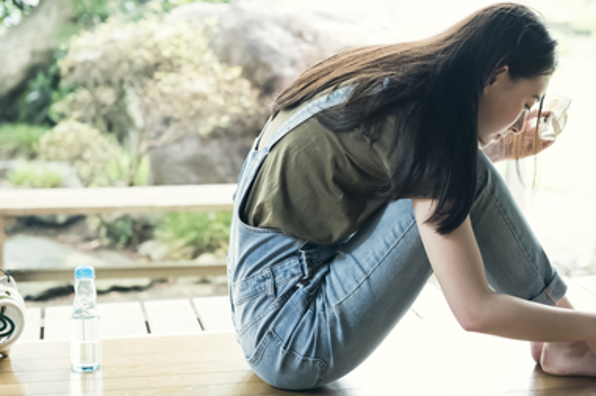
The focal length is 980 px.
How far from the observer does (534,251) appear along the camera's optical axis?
187cm

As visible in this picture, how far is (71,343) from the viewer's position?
236 cm

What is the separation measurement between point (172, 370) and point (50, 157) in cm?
378

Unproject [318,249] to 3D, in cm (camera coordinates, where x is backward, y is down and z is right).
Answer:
(-189, 10, 4)

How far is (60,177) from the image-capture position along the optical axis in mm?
5764

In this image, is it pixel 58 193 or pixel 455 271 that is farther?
pixel 58 193

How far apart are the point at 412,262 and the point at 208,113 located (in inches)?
154

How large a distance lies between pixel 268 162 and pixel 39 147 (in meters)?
4.29

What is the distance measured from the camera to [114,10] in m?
5.77

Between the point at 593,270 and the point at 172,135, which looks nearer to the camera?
the point at 593,270

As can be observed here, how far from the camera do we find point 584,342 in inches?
81.4

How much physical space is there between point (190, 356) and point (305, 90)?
0.82 m

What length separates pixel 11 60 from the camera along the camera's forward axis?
590 cm

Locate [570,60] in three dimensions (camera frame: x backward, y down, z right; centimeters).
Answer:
(-608, -87, 173)

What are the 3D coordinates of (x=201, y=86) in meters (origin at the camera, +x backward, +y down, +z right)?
(-5.57, -0.63, -0.55)

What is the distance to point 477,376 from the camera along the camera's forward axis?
2135mm

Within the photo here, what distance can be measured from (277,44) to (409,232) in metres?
3.92

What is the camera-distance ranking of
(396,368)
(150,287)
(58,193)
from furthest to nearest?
1. (150,287)
2. (58,193)
3. (396,368)

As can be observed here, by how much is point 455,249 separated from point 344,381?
57cm

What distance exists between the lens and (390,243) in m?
1.78

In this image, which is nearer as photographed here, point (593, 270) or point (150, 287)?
point (593, 270)

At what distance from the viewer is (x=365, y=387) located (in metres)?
2.08

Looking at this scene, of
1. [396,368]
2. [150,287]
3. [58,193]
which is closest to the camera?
[396,368]
